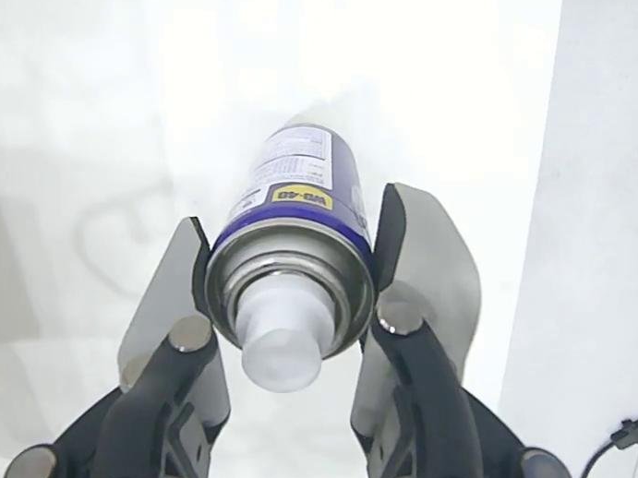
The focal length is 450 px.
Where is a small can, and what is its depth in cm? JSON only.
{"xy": [298, 216], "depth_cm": 9.8}
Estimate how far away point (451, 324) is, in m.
0.090
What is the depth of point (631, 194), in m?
0.741
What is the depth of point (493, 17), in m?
0.176
